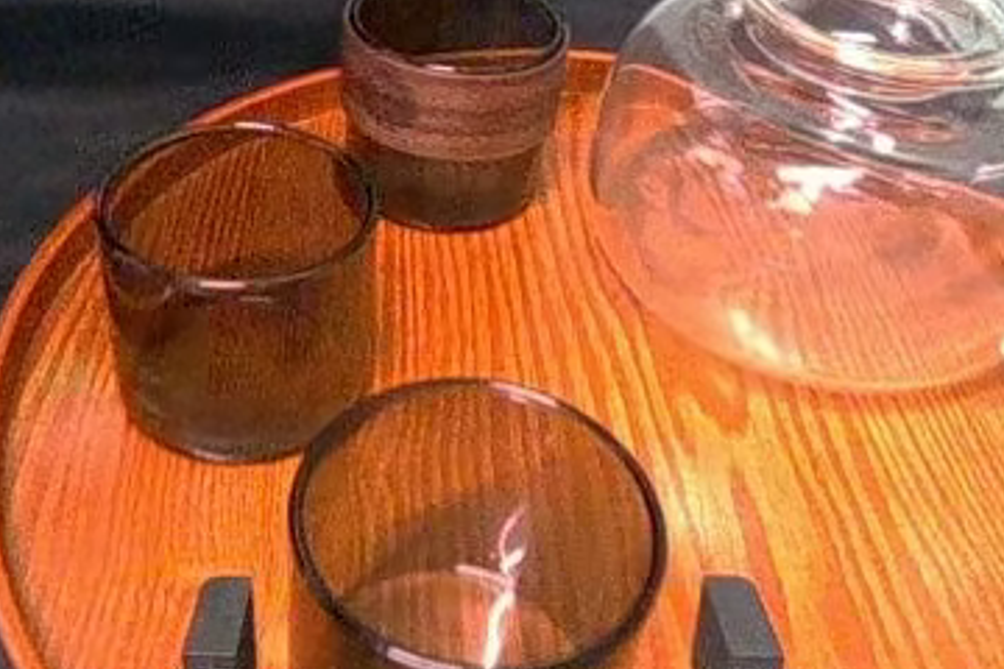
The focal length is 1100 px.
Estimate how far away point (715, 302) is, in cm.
29.9
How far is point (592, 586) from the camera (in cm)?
20.2
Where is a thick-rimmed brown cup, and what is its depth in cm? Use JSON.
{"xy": [472, 40], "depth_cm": 37.6}
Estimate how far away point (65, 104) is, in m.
0.407
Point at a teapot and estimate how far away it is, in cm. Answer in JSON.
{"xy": [852, 182], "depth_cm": 27.3}
